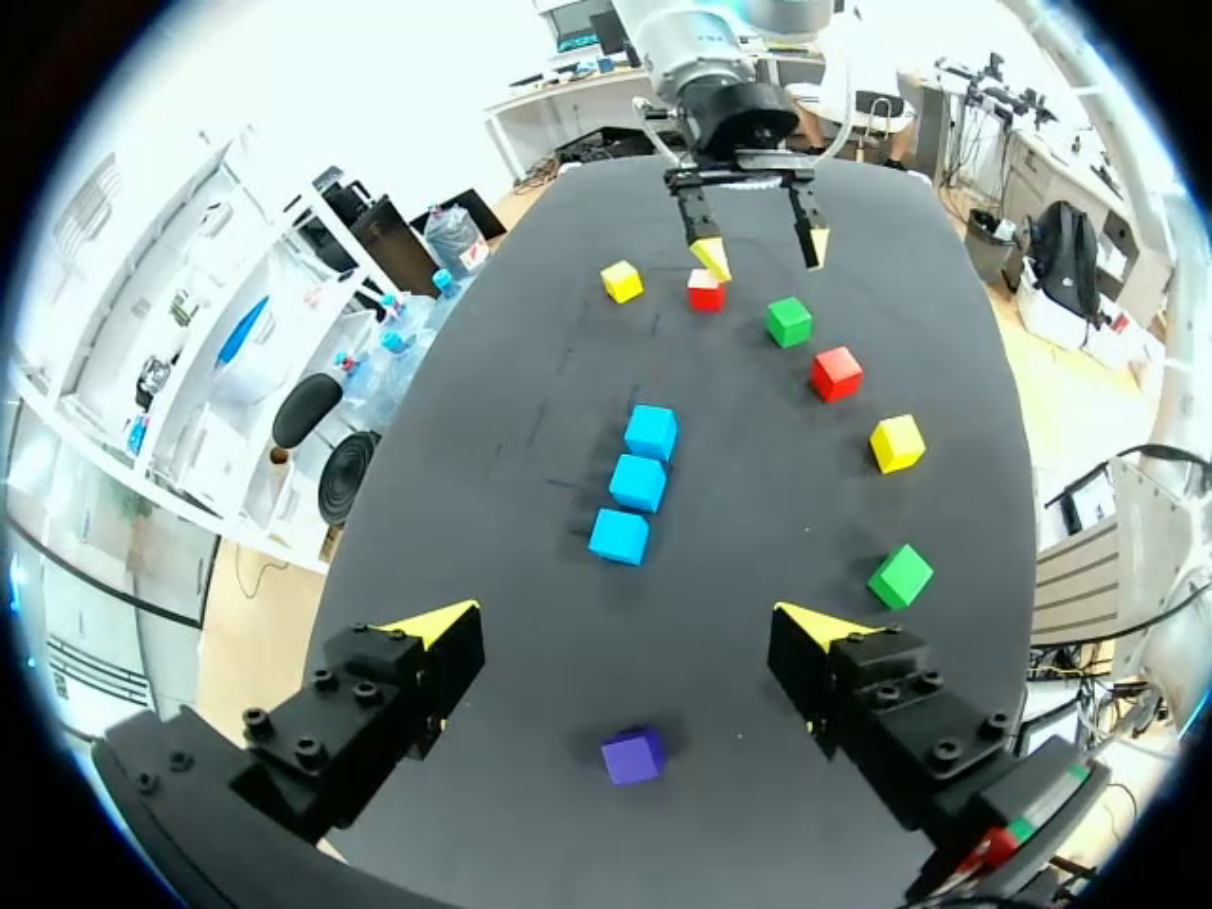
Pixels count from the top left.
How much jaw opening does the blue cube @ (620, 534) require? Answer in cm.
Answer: Close to 3.5 cm.
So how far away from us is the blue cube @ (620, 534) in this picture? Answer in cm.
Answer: 26.6 cm.
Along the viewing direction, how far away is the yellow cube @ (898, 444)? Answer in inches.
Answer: Close to 9.3 in.
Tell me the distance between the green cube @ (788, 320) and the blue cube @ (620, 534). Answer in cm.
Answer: Straight line: 22.5 cm.
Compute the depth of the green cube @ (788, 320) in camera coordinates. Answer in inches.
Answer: About 12.0 in from the camera.
